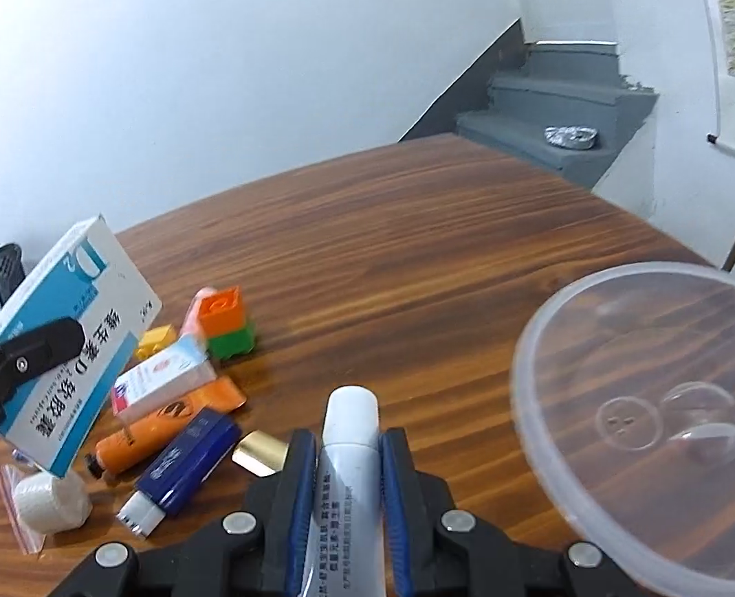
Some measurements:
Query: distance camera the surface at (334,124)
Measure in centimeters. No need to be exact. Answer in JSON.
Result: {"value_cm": 188}
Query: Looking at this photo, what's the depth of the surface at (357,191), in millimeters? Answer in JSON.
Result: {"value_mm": 596}
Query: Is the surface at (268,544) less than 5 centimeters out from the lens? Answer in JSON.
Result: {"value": false}
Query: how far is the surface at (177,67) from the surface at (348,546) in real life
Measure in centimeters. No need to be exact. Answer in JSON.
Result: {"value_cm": 207}
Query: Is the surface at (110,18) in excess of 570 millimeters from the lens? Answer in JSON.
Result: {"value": true}
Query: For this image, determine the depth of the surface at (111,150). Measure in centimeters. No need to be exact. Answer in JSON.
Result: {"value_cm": 169}
